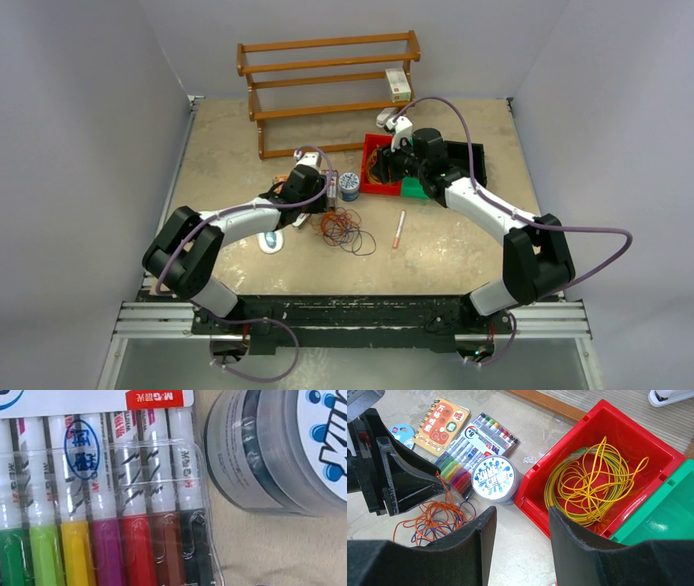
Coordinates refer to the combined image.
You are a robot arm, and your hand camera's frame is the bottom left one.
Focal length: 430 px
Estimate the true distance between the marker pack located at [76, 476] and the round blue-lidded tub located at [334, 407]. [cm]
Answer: They're about 9.4cm apart.
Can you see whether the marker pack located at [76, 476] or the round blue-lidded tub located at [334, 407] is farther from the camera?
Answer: The marker pack, I'd say.
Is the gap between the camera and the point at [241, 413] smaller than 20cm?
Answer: Yes
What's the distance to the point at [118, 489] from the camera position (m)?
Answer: It's roughly 0.171m from the lens.
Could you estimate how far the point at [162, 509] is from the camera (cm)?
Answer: I'd estimate 17.6cm.
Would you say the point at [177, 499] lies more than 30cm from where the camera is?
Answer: No
